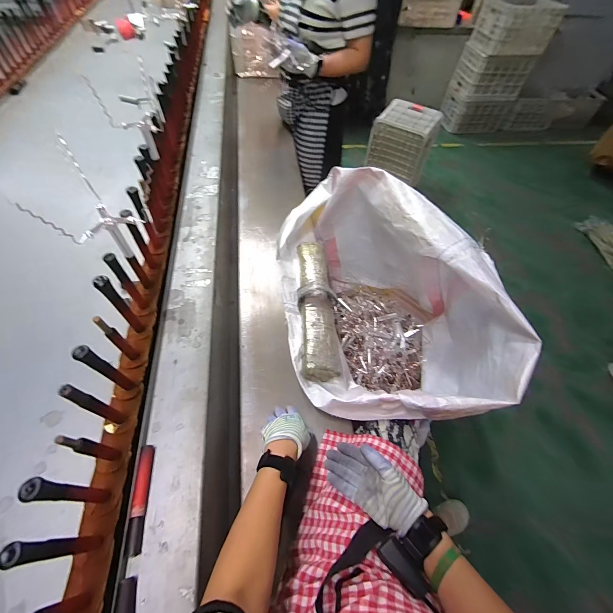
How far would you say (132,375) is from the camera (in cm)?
50.1

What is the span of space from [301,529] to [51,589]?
0.347 metres

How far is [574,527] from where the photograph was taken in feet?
3.926

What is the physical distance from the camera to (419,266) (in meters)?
0.830

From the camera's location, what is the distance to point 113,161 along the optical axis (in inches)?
32.54

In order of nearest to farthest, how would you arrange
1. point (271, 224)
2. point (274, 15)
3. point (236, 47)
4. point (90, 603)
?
point (90, 603) → point (271, 224) → point (274, 15) → point (236, 47)

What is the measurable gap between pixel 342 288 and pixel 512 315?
739mm

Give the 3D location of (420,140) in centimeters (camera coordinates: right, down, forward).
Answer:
(71.0, -103.8, 184.7)

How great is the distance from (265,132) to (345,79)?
414 mm

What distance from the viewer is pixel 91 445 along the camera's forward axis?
380 mm

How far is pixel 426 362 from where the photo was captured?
1.029 meters

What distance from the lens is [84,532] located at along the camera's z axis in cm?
38.3

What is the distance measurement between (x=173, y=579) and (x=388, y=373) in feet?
2.510

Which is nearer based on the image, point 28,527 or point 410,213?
point 28,527

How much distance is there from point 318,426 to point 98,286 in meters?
0.497

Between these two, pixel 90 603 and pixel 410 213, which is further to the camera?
pixel 410 213

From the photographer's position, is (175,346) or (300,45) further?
(300,45)

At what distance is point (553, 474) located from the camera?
4.219ft

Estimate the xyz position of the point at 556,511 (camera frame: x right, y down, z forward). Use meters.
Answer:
(1.036, 0.849, 1.226)

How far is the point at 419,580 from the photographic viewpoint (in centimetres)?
40.8

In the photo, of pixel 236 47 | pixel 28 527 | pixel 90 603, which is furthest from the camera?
pixel 236 47

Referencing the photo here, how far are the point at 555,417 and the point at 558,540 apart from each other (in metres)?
0.472

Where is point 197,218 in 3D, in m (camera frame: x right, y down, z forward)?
(-0.279, -0.225, 0.755)
